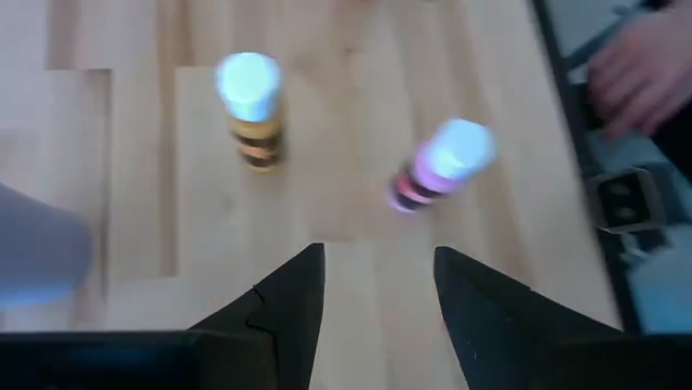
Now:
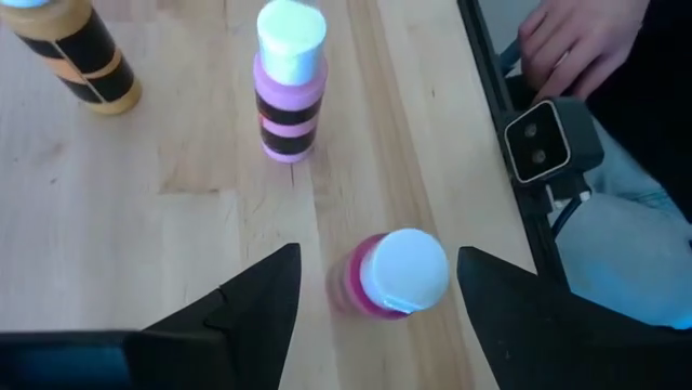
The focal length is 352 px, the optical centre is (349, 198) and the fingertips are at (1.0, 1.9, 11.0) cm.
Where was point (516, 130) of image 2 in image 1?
[603, 187]
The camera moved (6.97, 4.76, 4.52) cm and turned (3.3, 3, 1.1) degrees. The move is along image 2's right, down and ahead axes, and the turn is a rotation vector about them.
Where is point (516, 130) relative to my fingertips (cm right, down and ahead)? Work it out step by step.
In image 1: (603, 187)
Lens distortion: small
Without the rotation = (603, 187) rotated by (-3.3, -3, -1.1) degrees = (576, 203)
Shift in y = 203 - 130 = 73 px
Pixels from centre = 203 - 198 = 5 px
Depth = (focal length * move down - pixels from centre * move ahead) / shift = (352 * 4.76 - 5 * 4.52) / 73 = (1675.52 - 22.6) / 73 = 1652.92 / 73 = 22.6 cm
Right of the camera = (x - centre x) * depth / focal length = (516 - 349) * 22.6 / 352 = 10.7 cm
Down from the camera = (y - centre y) * depth / focal length = (130 - 198) * 22.6 / 352 = -4.4 cm
From the fingertips = (right, down, depth) - fingertips = (10.7, -4.4, 22.6) - (1.0, 1.9, 11.0) = (9.7, -6.3, 11.6) cm
Would the fingertips close on that exact spot? no
